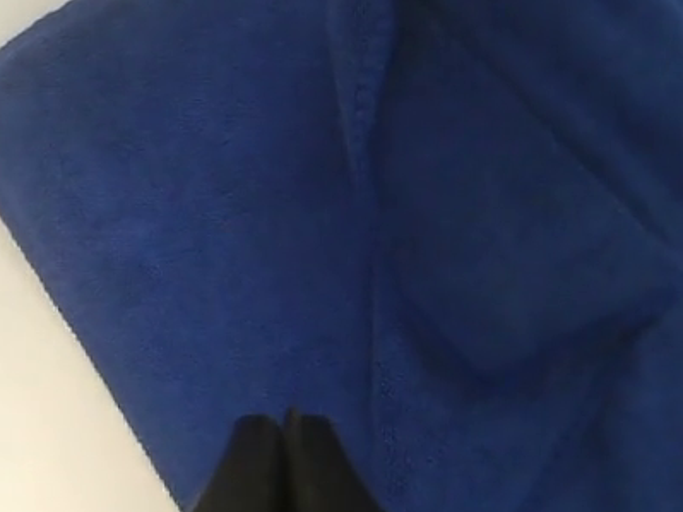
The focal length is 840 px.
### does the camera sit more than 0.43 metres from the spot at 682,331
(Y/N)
N

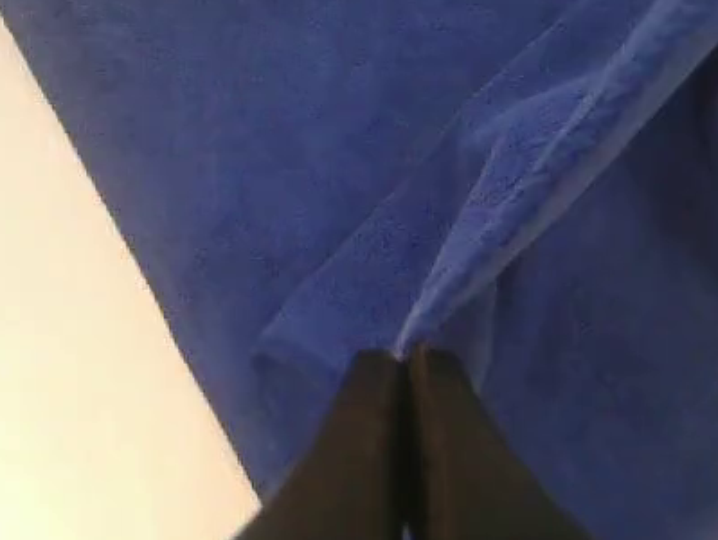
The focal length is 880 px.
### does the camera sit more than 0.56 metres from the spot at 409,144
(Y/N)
N

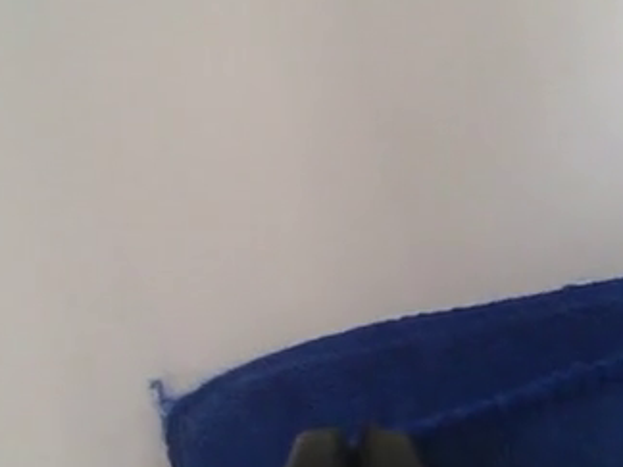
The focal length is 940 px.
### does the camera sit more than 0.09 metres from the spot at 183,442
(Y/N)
Y

